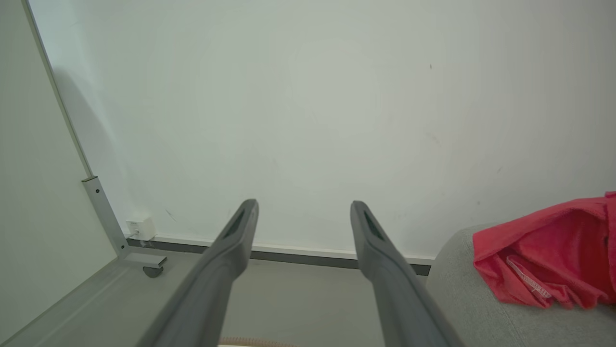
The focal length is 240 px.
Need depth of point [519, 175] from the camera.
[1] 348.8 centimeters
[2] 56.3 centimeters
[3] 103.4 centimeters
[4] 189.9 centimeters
[2] 56.3 centimeters
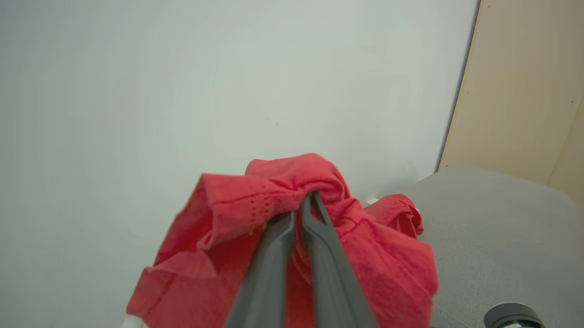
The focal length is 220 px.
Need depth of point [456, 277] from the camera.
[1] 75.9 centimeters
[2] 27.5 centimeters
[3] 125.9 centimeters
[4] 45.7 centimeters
[4] 45.7 centimeters
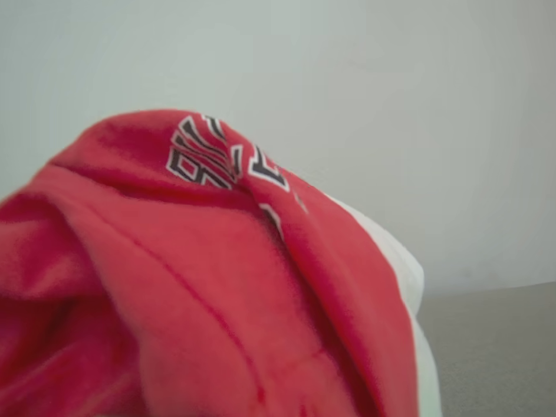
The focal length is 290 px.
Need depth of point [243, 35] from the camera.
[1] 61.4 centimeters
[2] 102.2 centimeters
[1] 61.4 centimeters
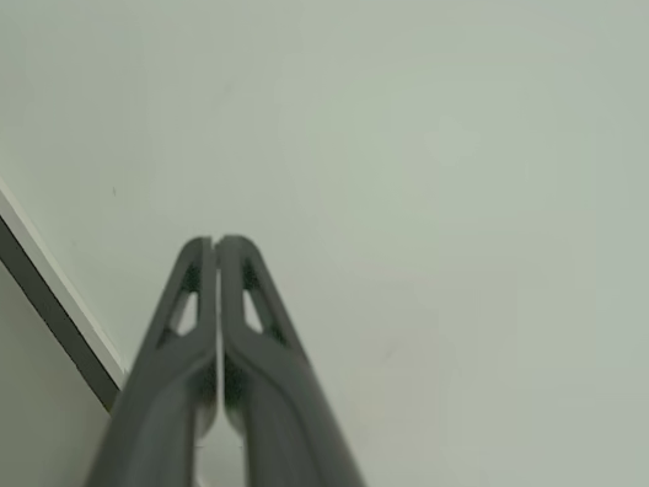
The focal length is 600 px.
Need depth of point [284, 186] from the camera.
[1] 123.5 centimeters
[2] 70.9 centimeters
[2] 70.9 centimeters
